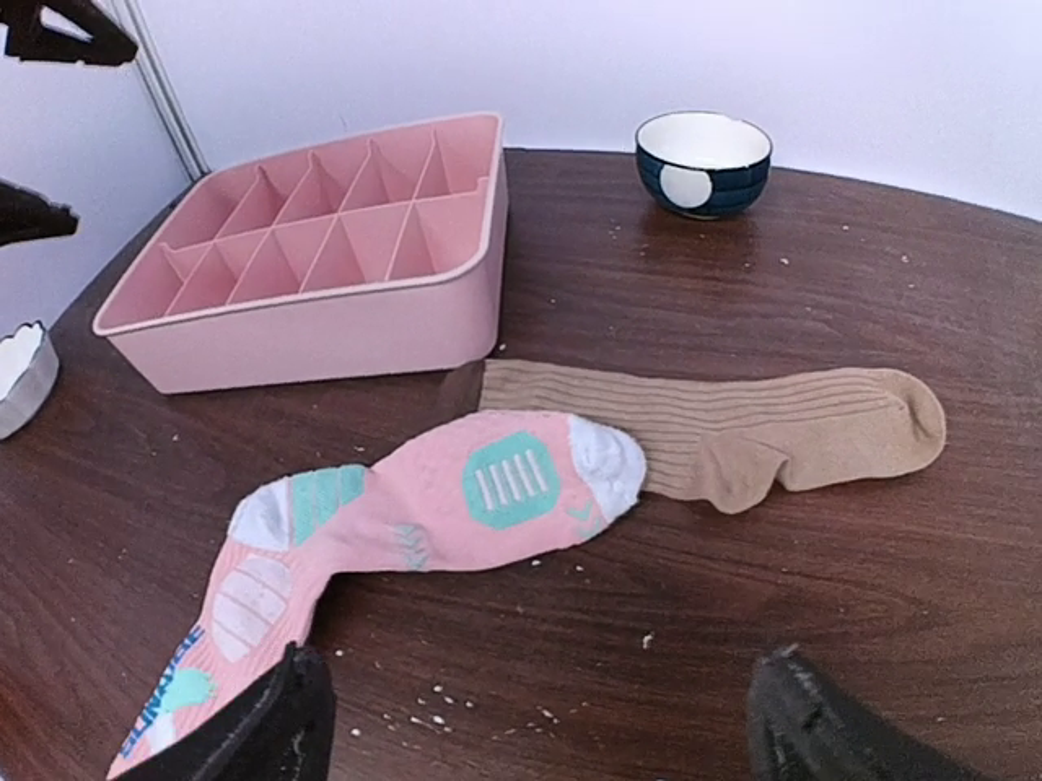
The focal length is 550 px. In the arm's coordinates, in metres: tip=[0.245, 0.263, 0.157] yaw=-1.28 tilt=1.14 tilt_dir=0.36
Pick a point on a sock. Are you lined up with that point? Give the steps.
Sock: at (718, 440)
Going straight down, the gripper lands at: (590, 742)
Offset right in the image: about 0.079 m
Offset up in the image: about 0.148 m
Image right, in the arm's axes = (cos(yaw), sin(yaw)) = (cos(-1.28), sin(-1.28)) = (0.287, -0.958)
Image up, in the arm's axes = (-sin(yaw), cos(yaw)) = (0.958, 0.287)
Move = offset right * image right + offset up * image up = 0.079 * (0.287, -0.958) + 0.148 * (0.958, 0.287) = (0.164, -0.033) m
Target = tip + move = (0.245, 0.263) + (0.164, -0.033) = (0.409, 0.230) m
Distance to move = sqrt(0.164^2 + (-0.033)^2) = 0.167 m
Lined up (within 0.02 m)? 0.167 >= 0.02, so no
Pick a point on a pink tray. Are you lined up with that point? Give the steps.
Pink tray: at (342, 259)
Going straight down, the gripper lands at: (590, 742)
Offset right in the image: about -0.157 m
Offset up in the image: about 0.306 m
Image right, in the arm's axes = (cos(yaw), sin(yaw)) = (cos(-1.28), sin(-1.28)) = (0.287, -0.958)
Image up, in the arm's axes = (-sin(yaw), cos(yaw)) = (0.958, 0.287)
Move = offset right * image right + offset up * image up = -0.157 * (0.287, -0.958) + 0.306 * (0.958, 0.287) = (0.248, 0.238) m
Target = tip + move = (0.245, 0.263) + (0.248, 0.238) = (0.493, 0.501) m
Distance to move = sqrt(0.248^2 + 0.238^2) = 0.344 m
Lined up (within 0.02 m)? 0.344 >= 0.02, so no
